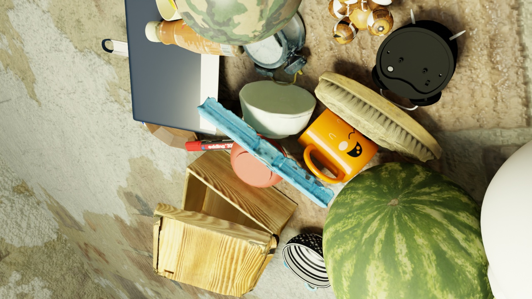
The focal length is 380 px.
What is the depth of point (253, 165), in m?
0.722
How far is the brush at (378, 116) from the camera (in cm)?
52.4
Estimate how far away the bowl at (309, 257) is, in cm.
78.9
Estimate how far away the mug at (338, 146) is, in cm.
57.0
